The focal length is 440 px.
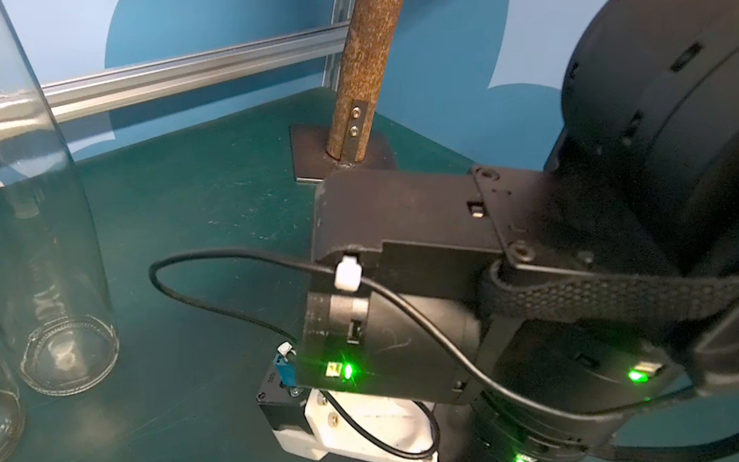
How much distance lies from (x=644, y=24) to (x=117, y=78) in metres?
0.505

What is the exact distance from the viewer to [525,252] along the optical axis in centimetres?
12.8

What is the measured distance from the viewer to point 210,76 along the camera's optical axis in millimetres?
568

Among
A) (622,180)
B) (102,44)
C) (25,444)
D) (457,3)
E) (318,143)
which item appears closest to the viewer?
(622,180)

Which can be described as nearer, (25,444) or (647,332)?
(647,332)

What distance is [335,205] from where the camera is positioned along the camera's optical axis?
0.144 metres

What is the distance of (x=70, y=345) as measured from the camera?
25.1cm

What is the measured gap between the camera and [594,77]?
0.144m

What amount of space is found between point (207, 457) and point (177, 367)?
75 millimetres

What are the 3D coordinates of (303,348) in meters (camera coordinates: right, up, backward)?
(-0.022, -0.037, -0.142)

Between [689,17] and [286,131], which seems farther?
[286,131]

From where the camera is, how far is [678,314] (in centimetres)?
11.9

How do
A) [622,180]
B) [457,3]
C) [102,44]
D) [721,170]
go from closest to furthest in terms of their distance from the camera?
1. [721,170]
2. [622,180]
3. [102,44]
4. [457,3]

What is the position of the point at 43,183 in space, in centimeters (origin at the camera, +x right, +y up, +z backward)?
(-16.5, 2.3, -20.2)

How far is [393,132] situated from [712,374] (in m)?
0.621

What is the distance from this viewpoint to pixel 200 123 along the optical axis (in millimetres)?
614

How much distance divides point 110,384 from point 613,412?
302 mm

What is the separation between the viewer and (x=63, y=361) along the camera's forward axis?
0.832 ft

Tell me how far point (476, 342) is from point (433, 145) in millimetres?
595

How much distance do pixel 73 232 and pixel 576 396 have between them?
0.813 ft

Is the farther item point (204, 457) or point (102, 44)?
point (102, 44)

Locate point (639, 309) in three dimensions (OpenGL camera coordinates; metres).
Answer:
(0.064, -0.019, -0.121)

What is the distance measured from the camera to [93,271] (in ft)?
0.813
